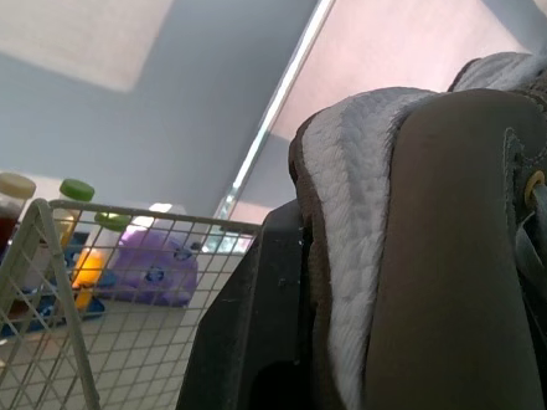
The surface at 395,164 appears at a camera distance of 7.2 cm.
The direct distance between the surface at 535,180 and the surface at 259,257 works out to 5.8 cm.
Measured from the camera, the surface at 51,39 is 72.7 cm away.
